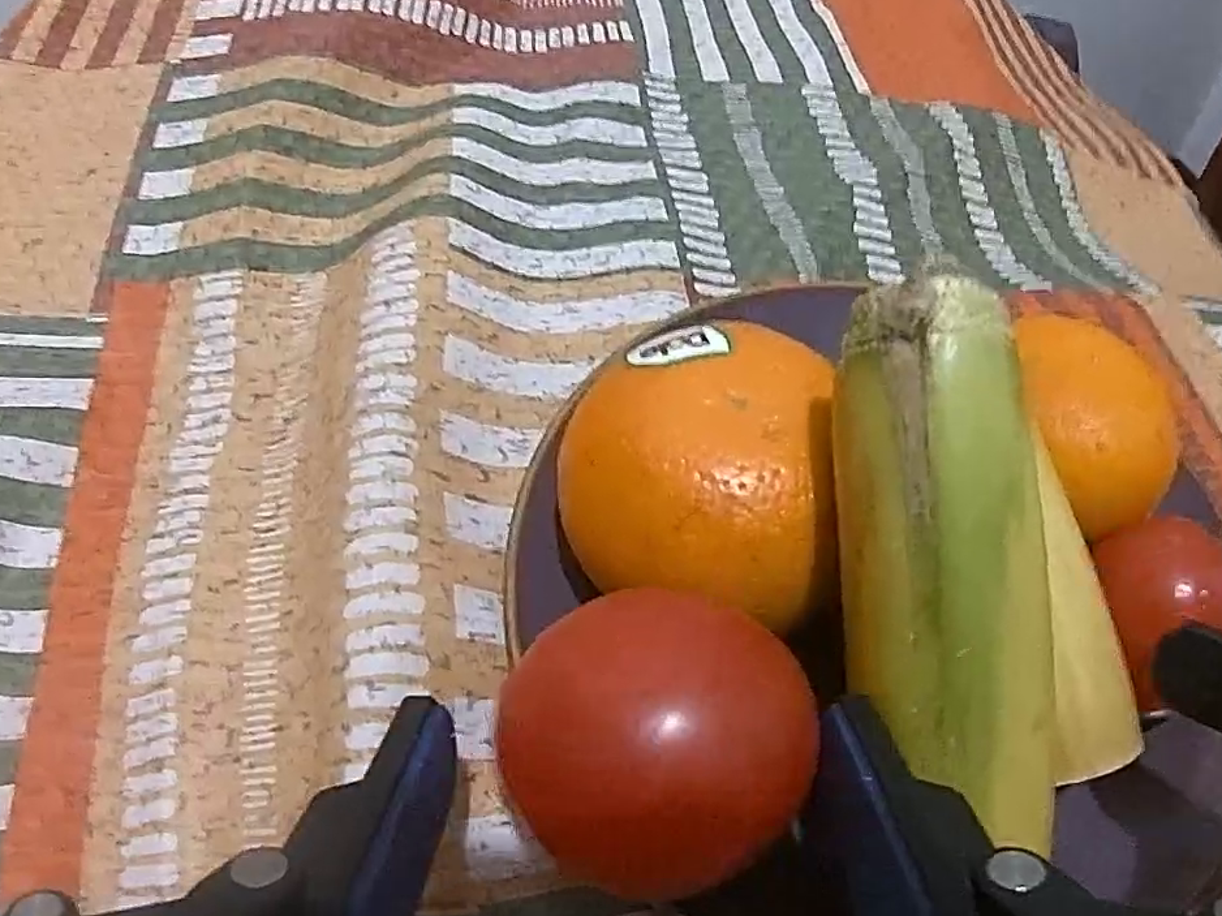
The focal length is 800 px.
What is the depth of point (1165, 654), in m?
0.135
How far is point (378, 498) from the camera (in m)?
0.168
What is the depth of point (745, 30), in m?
0.331
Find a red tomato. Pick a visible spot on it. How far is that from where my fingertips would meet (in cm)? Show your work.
Where the fingertips would meet: at (640, 718), depth ≈ 13.1 cm
Red tomato: at (661, 745), depth ≈ 9.8 cm
Ahead = object depth − fingertip depth = 9.8 − 13.1 = -3.3 cm
Right of the fingertips ≈ 0.3 cm
Down from the fingertips ≈ -0.5 cm
Total distance = √(ahead² + right² + down²) = √((-3.3)² + 0.3² + (-0.5)²) = 3.4 cm
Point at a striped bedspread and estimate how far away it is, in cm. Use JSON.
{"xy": [250, 400], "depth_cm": 20.4}
